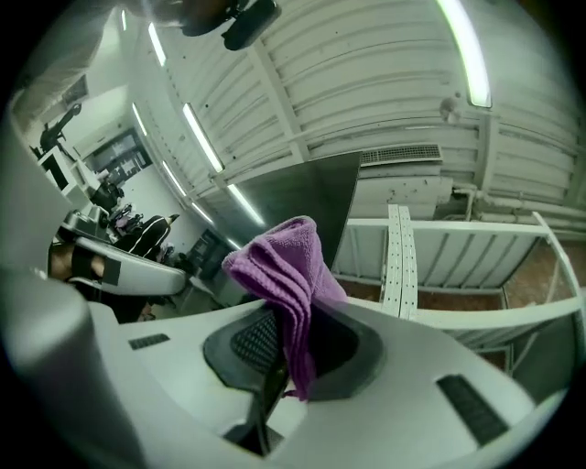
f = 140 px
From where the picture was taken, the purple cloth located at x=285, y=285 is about 8.5 centimeters away.
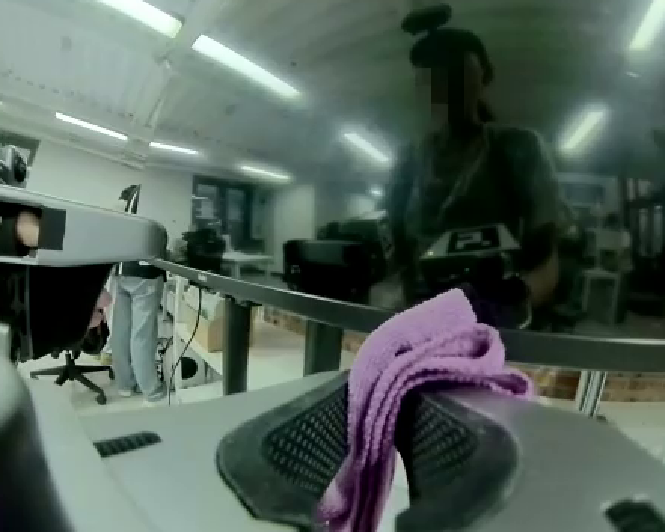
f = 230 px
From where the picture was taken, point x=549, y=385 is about 64.2 centimeters away.
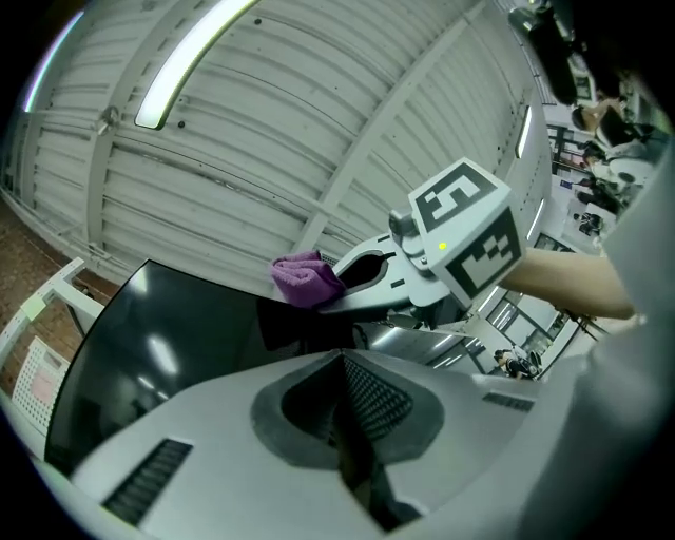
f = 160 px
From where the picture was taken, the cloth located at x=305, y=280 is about 12.7 centimeters away.
